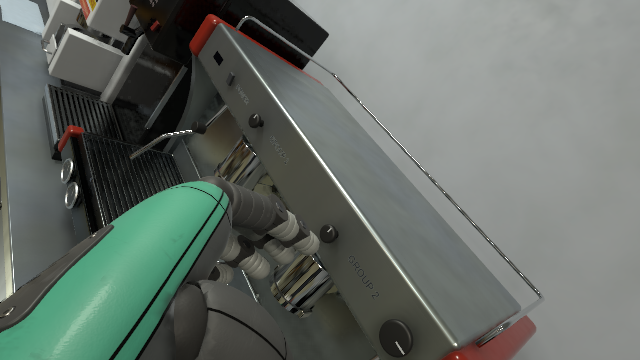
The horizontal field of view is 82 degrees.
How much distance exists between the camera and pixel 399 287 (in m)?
0.476

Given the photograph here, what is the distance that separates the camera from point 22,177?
886 mm

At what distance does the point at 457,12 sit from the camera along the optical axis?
111.4 centimetres

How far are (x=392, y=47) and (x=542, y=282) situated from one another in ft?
2.720

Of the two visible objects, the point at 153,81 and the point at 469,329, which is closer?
the point at 469,329

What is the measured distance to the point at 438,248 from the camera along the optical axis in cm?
65.7

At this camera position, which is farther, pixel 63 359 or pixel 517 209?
pixel 517 209

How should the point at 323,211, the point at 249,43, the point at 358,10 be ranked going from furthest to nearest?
the point at 358,10 → the point at 249,43 → the point at 323,211

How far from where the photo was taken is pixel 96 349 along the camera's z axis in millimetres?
68

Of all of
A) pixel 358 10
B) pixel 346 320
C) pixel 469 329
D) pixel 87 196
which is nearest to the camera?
pixel 469 329

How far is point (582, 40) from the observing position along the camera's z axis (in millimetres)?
904

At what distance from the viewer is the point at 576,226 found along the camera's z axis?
848 mm

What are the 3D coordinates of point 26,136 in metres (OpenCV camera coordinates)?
(-0.788, -0.117, 0.985)

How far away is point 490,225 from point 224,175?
0.688 m

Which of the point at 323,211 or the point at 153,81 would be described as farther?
the point at 153,81

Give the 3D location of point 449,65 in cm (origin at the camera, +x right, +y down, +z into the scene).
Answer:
(38.9, -34.4, 110.1)

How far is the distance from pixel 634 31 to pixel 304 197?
34.28 inches

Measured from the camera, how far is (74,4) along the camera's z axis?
1.266m

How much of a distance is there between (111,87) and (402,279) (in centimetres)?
120.6

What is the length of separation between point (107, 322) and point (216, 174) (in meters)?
0.682

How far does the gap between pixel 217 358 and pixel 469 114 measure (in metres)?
1.077

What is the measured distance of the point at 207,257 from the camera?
4.20 inches

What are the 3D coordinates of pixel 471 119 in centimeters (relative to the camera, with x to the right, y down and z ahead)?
(42.7, -17.1, 103.5)
